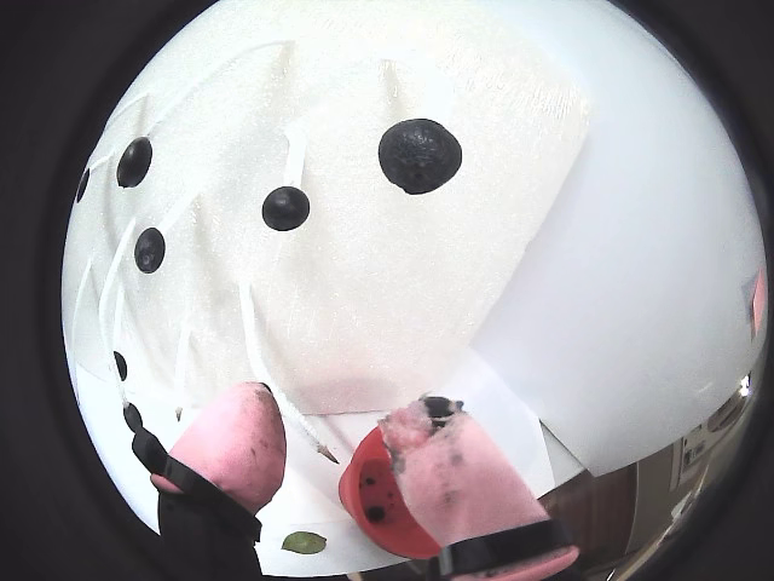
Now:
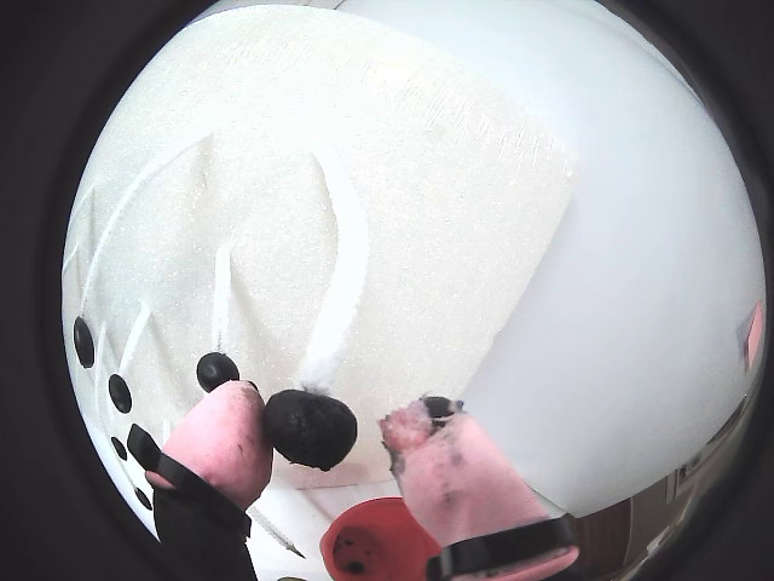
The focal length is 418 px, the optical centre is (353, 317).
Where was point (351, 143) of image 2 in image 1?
out of view
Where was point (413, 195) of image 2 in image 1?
[488, 39]
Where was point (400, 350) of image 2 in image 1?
[470, 197]
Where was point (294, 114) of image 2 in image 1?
out of view
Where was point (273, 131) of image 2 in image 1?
out of view
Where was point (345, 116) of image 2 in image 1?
out of view
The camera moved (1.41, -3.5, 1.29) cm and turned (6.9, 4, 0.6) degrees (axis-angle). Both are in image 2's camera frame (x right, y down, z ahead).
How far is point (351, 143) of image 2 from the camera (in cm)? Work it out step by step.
Match in image 1: out of view, so can't triangulate
Depth by eye ≈ 14.3 cm
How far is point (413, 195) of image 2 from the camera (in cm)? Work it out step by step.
Match in image 1: (488, 39)
Lens distortion: small
Without the rotation = (488, 39) rotated by (-6.9, -4, -0.6) degrees = (446, 110)
Disparity in y = 110 - 195 = -85 px
Pixels from centre = 110 - 317 = -207 px
Depth = (focal length · move down - pixels from centre · move ahead) / disparity = (418 · (-3.5) - (-207) · 1.29) / (-85) = (-1463 - (-267.03)) / (-85) = -1195.97 / (-85) = 14.1 cm
